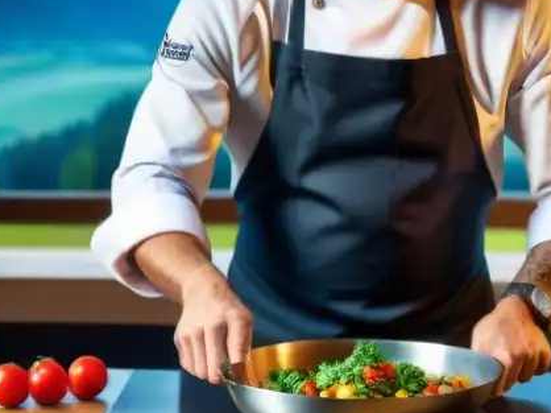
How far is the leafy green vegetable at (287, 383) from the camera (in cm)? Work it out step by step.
Opposite edges: (267, 377), (310, 381)
Physical size ≈ 6.9 cm
Size in pixels = √((310 − 267)² + (381 − 377)²) = 43 px
Focal length ≈ 1450 px
Distance from the camera = focal length × physical size ÷ size in pixels = 1450 × 6.9 ÷ 43 = 232.7 cm
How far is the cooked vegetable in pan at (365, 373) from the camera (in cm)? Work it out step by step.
Opposite edges: (262, 385), (469, 381)
Physical size ≈ 32.0 cm
Size in pixels = √((469 − 262)² + (385 − 381)²) = 207 px
Distance from the camera = focal length × physical size ÷ size in pixels = 1450 × 32.0 ÷ 207 = 224.2 cm
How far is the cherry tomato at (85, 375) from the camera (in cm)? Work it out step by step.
Opposite edges: (87, 355), (87, 401)
Physical size ≈ 8.2 cm
Size in pixels = 401 − 355 = 46 px
Distance from the camera = focal length × physical size ÷ size in pixels = 1450 × 8.2 ÷ 46 = 258.5 cm
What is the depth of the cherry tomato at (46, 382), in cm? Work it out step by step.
Opposite edges: (48, 357), (48, 406)
Physical size ≈ 8.4 cm
Size in pixels = 406 − 357 = 49 px
Distance from the camera = focal length × physical size ÷ size in pixels = 1450 × 8.4 ÷ 49 = 248.6 cm
